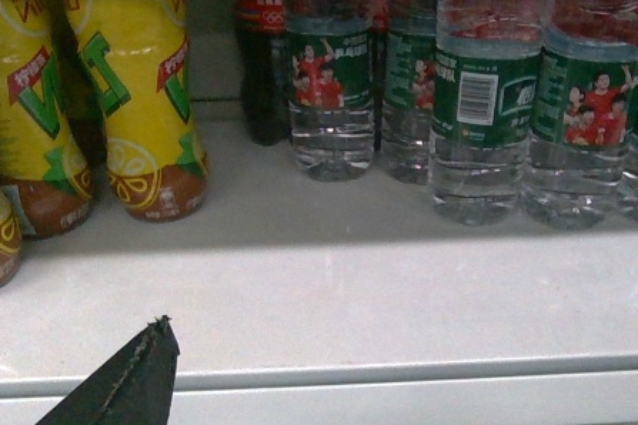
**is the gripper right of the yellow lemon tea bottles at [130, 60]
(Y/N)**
Y

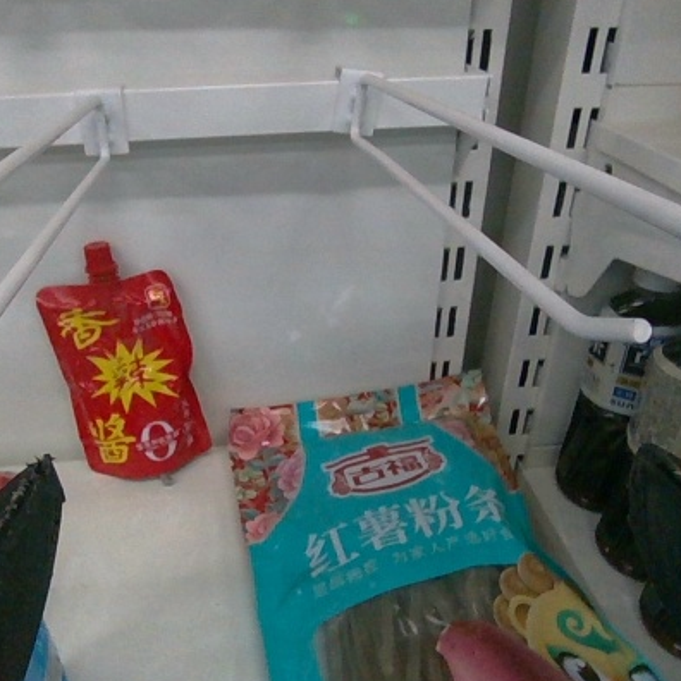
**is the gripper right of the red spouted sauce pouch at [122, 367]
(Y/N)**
Y

